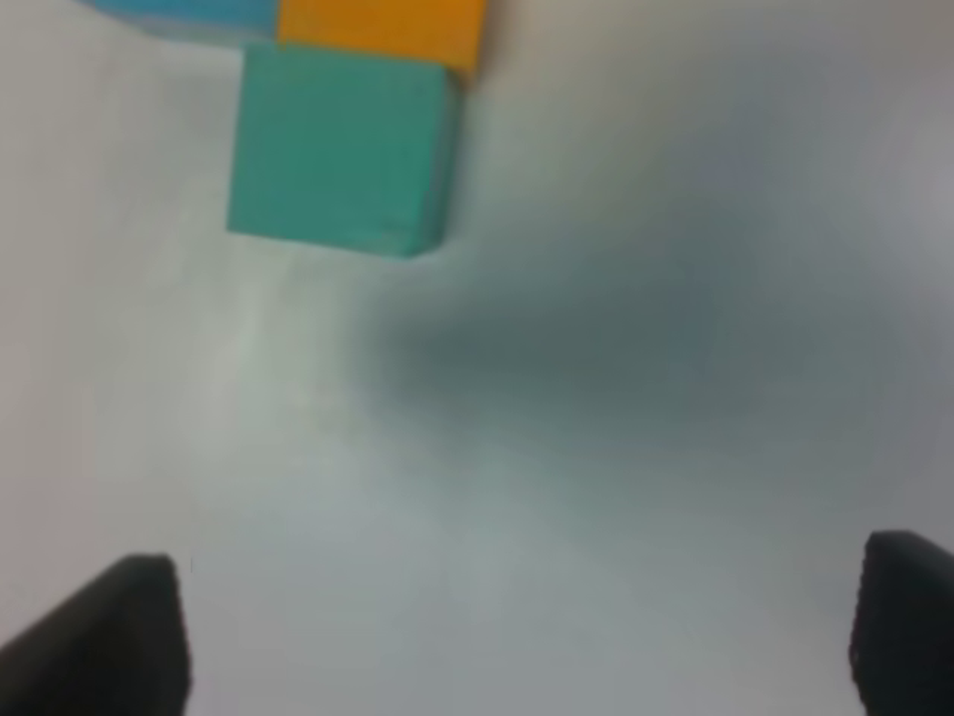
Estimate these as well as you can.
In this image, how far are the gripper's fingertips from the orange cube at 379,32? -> Roughly 11.0 centimetres.
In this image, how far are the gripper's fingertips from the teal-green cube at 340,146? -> Roughly 9.7 centimetres.
